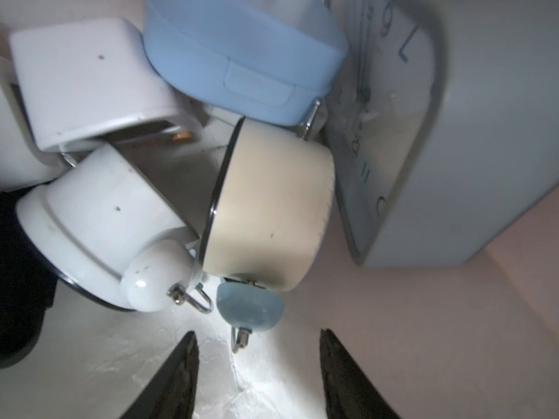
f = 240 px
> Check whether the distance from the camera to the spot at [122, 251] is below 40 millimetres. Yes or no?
No
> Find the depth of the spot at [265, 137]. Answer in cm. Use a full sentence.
Looking through the camera, the spot at [265, 137] is about 10.3 centimetres away.
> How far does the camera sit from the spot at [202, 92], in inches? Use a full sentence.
From where the picture was taken, the spot at [202, 92] is about 3.8 inches away.
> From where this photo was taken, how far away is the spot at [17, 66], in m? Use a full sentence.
The spot at [17, 66] appears at a camera distance of 0.083 metres.
